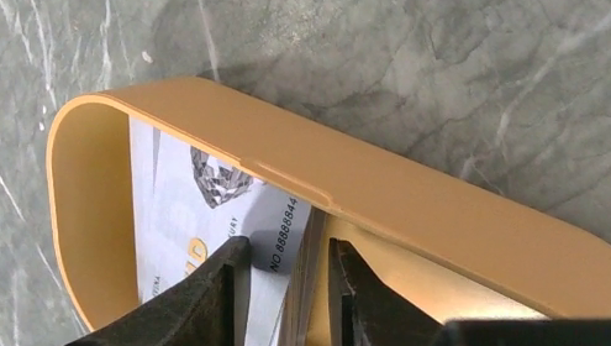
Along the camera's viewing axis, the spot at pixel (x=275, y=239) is 146 mm out.
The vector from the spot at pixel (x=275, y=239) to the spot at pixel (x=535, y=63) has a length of 78 mm.
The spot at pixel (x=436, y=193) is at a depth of 124 mm.
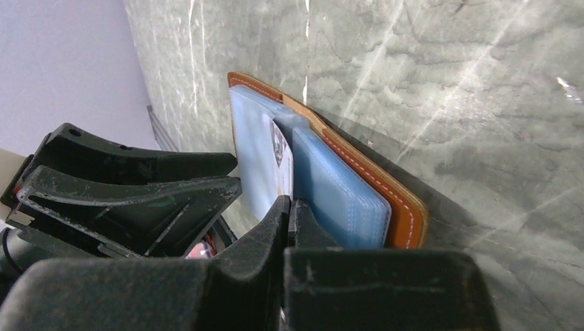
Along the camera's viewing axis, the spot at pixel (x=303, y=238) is 95 mm out.
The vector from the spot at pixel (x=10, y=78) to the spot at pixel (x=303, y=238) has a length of 606 mm.
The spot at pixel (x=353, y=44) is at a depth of 112 mm.
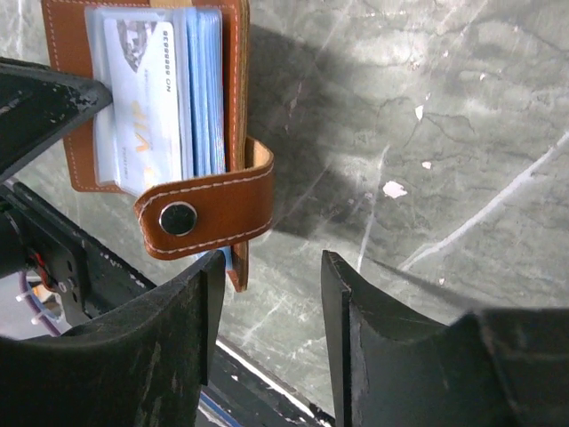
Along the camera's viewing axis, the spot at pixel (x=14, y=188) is 358 mm out.
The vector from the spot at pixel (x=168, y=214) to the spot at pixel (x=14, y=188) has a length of 328 mm.
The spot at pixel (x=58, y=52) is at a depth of 186 mm.
